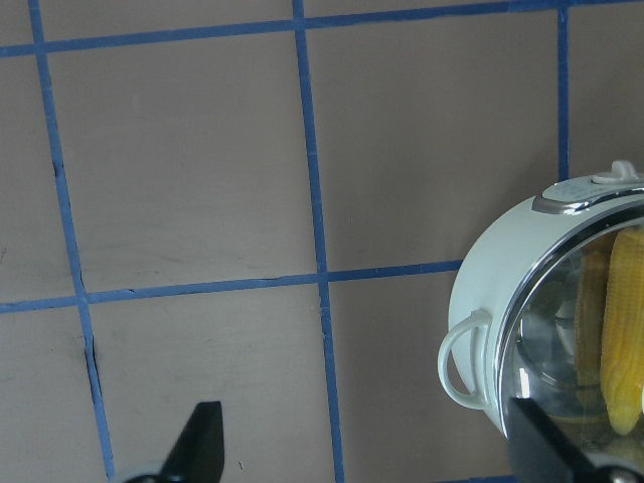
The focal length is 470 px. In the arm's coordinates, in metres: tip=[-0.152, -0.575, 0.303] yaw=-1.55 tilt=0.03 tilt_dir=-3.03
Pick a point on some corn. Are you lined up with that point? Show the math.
Corn: pixel (622, 336)
Where the gripper would land: (336, 260)
Gap right in the image ~ 0.236 m
Gap up in the image ~ -0.053 m
Image right, in the arm's axes = (cos(yaw), sin(yaw)) = (cos(-1.55), sin(-1.55)) = (0.021, -1.000)
Image up, in the arm's axes = (-sin(yaw), cos(yaw)) = (1.000, 0.021)
Move = gap right * image right + gap up * image up = 0.236 * (0.021, -1.000) + (-0.053) * (1.000, 0.021) = (-0.048, -0.237) m
New position = tip + move = (-0.152, -0.575) + (-0.048, -0.237) = (-0.200, -0.812) m
Distance to move = sqrt((-0.048)**2 + (-0.237)**2) = 0.242 m
Lined up (within 0.02 m)? 0.242 >= 0.02, so no
